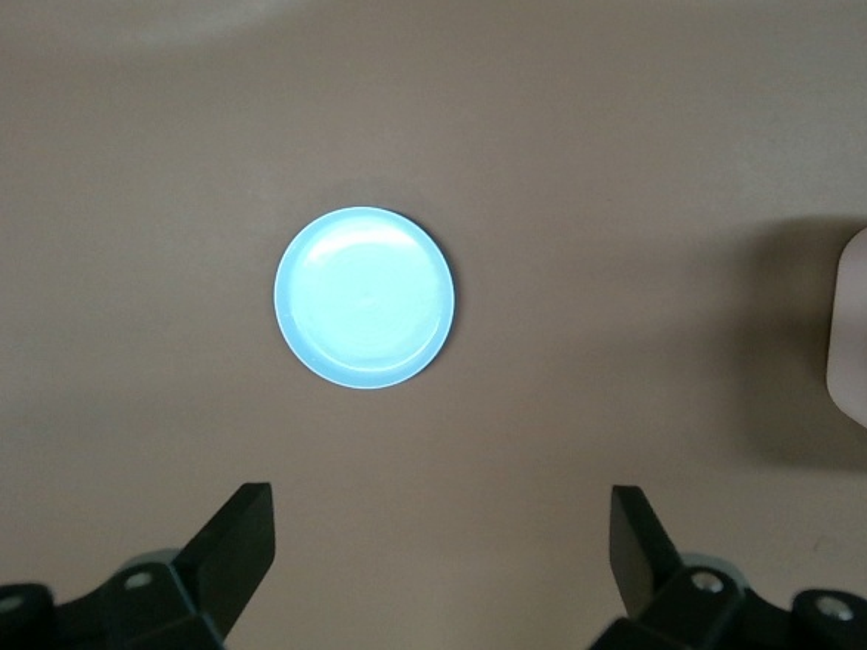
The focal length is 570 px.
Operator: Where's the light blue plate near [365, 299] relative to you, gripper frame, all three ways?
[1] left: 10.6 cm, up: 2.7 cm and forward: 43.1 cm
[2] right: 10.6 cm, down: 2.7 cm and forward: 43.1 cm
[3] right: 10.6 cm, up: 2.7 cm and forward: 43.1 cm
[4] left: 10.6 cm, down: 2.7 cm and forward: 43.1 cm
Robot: 1
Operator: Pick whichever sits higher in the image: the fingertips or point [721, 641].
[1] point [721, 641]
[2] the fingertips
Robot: 2
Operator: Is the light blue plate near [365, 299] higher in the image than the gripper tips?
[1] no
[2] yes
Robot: 2
